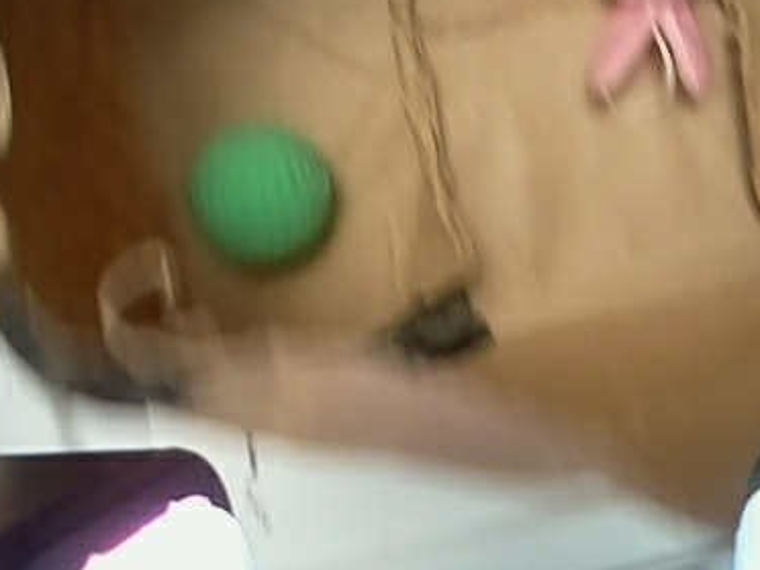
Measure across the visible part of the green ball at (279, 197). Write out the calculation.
True size: about 4.5 cm
Endpoints: (188, 197), (334, 197)
Size in pixels = 334 - 188 = 146 px
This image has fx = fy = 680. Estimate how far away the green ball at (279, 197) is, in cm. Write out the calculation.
Depth = focal length * true size / size in pixels = 680 * 4.5 / 146 = 21.0 cm
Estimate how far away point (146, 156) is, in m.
0.219
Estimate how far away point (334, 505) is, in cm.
21.2
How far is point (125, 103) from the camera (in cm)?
21.7
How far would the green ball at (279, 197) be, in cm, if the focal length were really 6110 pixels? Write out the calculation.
Depth = focal length * true size / size in pixels = 6110 * 4.5 / 146 = 188.3 cm
